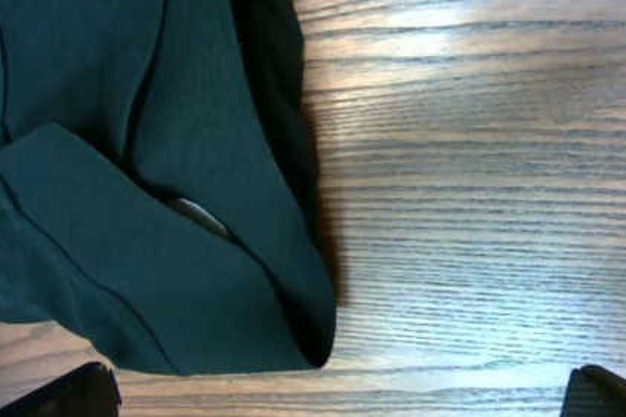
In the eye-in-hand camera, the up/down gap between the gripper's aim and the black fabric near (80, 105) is 1.2 inches up.
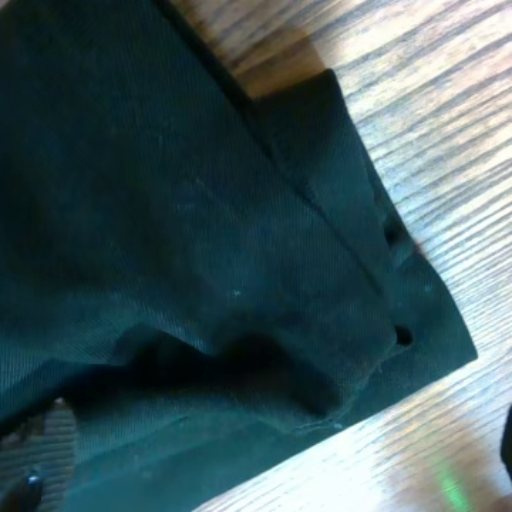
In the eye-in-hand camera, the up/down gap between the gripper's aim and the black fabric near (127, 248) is 0.7 inches up.
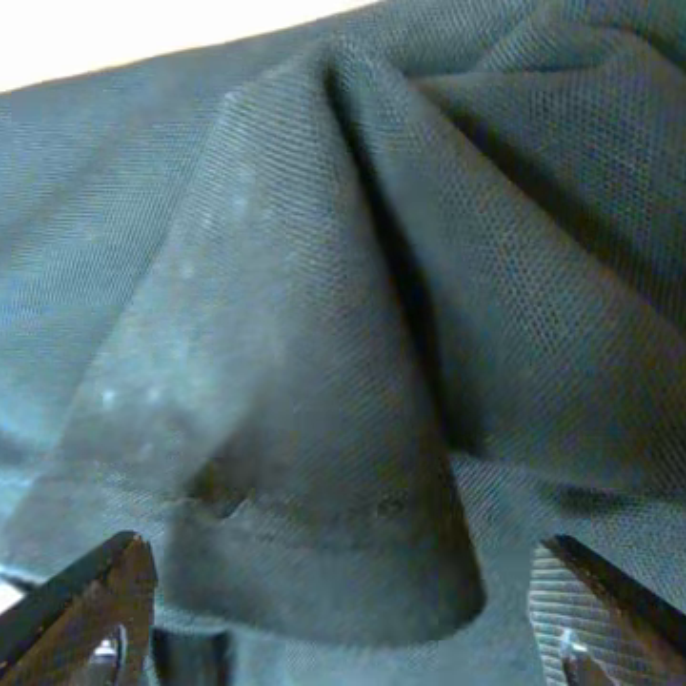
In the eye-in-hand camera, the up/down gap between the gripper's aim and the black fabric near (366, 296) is 1.4 inches up.
